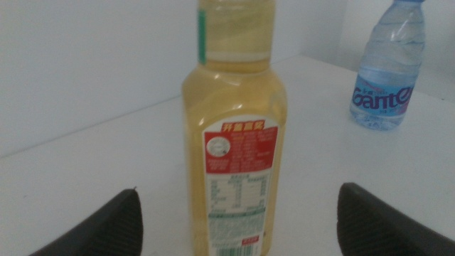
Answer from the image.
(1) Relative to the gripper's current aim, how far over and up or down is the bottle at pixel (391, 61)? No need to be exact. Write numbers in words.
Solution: One hundred seventy-two millimetres to the right / fifteen millimetres up
